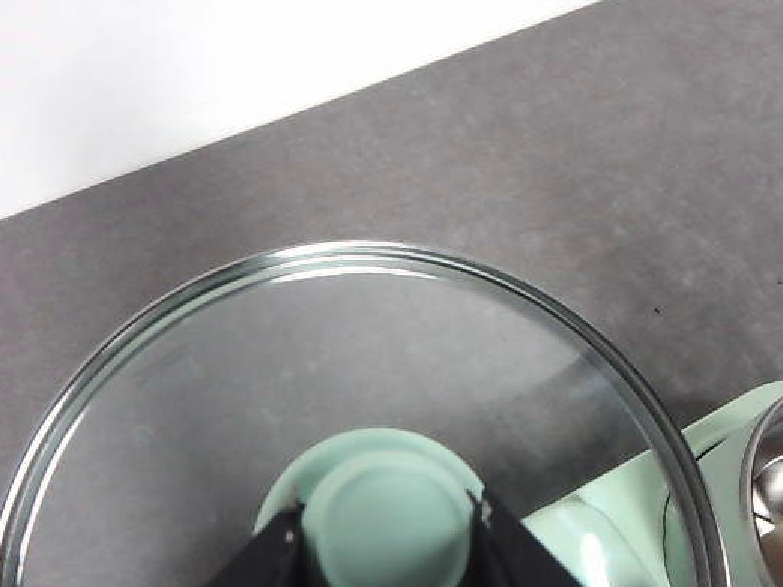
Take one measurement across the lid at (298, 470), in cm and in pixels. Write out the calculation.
Real span: about 15.7 cm
Opposite edges: (16, 477), (693, 461)
Span in the image = sqrt((693 - 16)^2 + (477 - 461)^2) = 677 px
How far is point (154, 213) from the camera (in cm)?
51.5
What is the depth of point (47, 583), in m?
0.401
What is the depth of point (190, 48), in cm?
46.2
